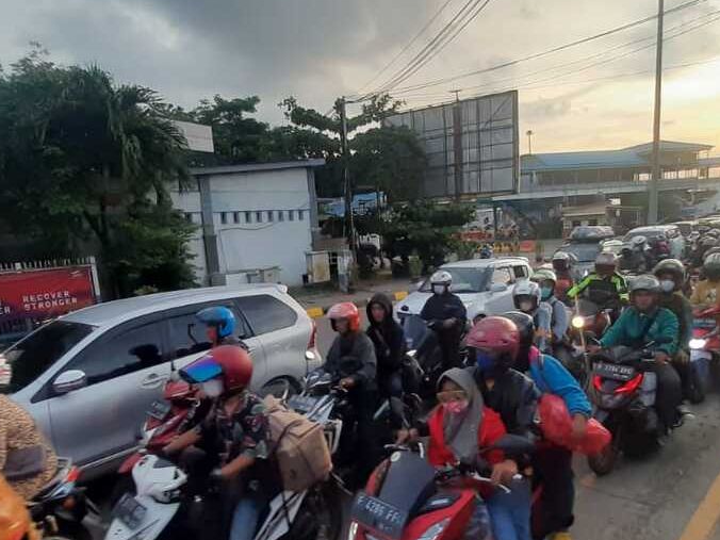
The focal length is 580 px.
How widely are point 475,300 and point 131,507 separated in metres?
7.57

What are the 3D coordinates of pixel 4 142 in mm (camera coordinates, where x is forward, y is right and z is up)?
(13026, -7806, 2771)

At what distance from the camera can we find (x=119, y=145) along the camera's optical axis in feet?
44.1

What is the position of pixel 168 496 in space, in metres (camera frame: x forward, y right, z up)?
(2.96, -1.00, -1.19)

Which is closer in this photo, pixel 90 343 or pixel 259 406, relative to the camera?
pixel 259 406

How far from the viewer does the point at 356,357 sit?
490 centimetres

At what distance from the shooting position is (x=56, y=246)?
13714mm

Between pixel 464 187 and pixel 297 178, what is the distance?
28.1ft

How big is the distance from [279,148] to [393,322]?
1052 inches

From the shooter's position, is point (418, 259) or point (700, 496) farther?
point (418, 259)

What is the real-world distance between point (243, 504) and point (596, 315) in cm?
586

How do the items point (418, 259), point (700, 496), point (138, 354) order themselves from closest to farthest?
1. point (700, 496)
2. point (138, 354)
3. point (418, 259)

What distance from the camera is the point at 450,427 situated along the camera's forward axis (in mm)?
2973

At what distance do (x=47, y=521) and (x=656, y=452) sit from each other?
4959 millimetres

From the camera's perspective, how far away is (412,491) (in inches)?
103

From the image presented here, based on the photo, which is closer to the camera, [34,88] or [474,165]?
[34,88]

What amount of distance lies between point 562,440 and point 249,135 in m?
31.6

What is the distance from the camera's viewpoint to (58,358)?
4786 mm

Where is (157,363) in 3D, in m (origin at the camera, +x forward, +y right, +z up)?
(5.26, -1.85, -0.87)

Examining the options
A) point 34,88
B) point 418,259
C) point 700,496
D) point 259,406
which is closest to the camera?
point 259,406

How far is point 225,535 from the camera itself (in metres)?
3.08

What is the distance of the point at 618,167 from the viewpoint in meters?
62.3

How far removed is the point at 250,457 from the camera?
10.2 ft
